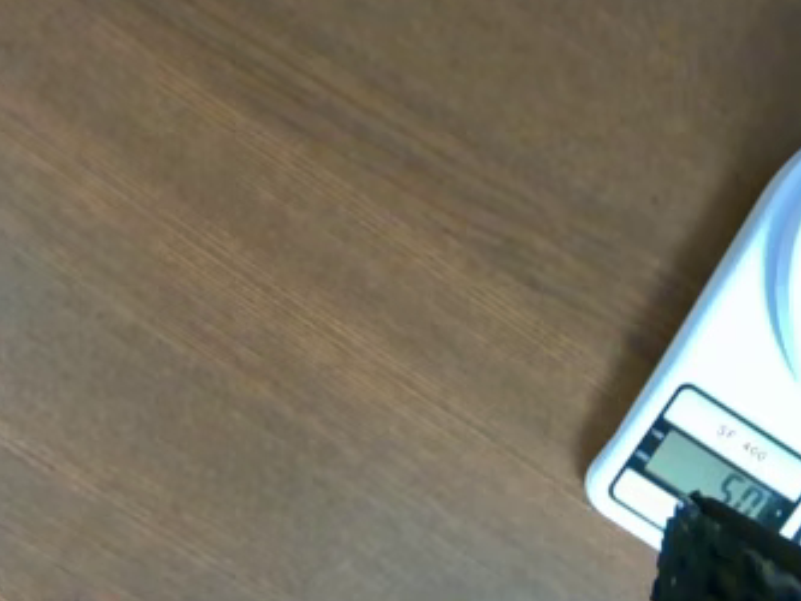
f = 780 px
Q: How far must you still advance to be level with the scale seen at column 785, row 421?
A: 17.7cm.
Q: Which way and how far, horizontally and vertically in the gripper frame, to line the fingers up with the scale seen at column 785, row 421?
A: You'd move 18.7cm right and 12.1cm down.
